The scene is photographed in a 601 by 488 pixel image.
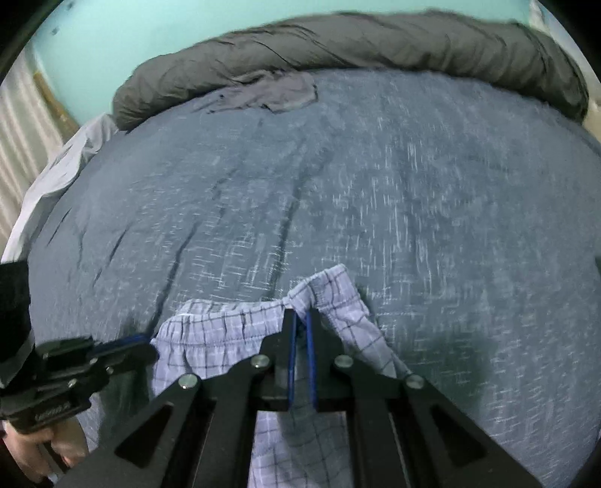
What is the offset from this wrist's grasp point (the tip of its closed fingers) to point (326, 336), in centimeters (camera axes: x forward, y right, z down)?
(-2.7, 1.1, -0.1)

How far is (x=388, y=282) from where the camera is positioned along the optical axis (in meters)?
0.165

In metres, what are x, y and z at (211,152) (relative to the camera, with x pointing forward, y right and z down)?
(0.327, -0.144, -0.170)

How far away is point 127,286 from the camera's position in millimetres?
216

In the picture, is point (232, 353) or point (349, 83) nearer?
point (232, 353)

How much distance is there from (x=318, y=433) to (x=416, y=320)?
99mm

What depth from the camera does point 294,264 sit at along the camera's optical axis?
0.189 m

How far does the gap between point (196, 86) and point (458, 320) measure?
81.1cm

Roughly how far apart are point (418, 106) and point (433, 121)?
57 millimetres

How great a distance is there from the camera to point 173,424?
4.6 centimetres

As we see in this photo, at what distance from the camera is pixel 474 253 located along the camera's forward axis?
15.8cm

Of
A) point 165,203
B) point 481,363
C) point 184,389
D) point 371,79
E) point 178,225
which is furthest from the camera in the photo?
point 371,79

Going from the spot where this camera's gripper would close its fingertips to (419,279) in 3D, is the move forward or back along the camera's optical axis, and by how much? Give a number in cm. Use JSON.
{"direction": "forward", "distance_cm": 3.1}

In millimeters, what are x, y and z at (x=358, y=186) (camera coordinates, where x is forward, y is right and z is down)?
(222, 58, -73)

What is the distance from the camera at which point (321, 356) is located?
0.293 ft

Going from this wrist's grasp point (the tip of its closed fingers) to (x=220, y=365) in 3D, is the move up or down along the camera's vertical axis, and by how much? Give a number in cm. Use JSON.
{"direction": "down", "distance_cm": 3.3}

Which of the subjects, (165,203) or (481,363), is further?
(165,203)

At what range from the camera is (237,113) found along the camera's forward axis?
0.396 metres

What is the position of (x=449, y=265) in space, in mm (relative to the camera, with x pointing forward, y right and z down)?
(160, 118, 5)

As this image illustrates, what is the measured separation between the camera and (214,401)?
6.3 centimetres

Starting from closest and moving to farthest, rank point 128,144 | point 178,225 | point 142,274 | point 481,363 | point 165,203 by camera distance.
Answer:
point 481,363 → point 142,274 → point 178,225 → point 165,203 → point 128,144

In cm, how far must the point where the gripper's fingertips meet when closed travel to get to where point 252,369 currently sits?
5.6

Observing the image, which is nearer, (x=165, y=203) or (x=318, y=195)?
(x=318, y=195)

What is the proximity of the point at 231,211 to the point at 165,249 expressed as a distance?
0.088 meters

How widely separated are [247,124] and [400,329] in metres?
0.391

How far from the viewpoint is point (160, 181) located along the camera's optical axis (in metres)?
0.318

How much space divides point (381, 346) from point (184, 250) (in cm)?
20.5
